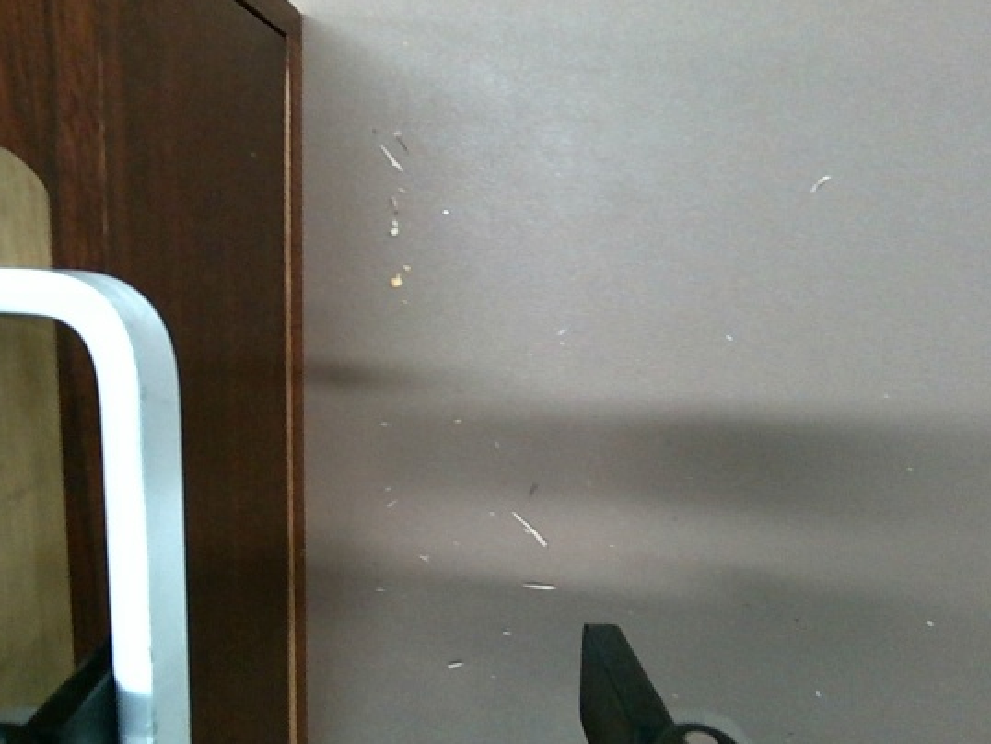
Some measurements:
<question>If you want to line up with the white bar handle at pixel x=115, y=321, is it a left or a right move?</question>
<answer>The answer is left.</answer>
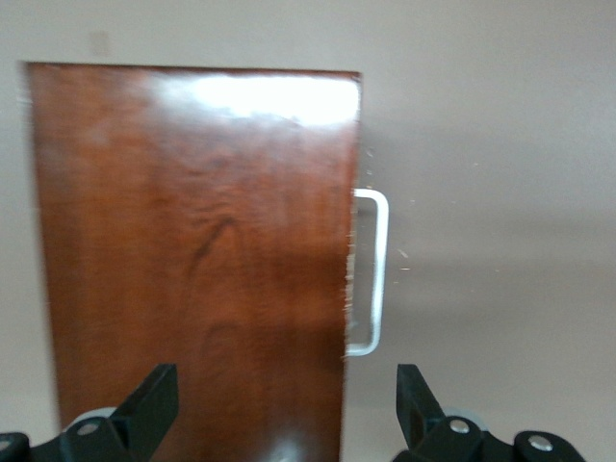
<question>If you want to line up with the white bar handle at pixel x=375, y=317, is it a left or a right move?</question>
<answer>The answer is right.</answer>
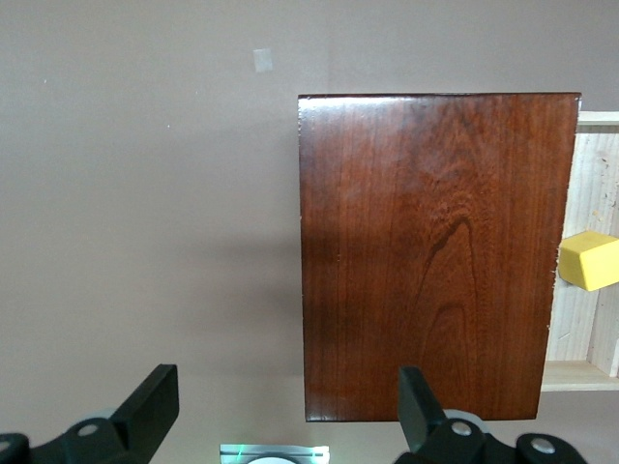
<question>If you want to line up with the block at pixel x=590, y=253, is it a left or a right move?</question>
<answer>The answer is right.</answer>
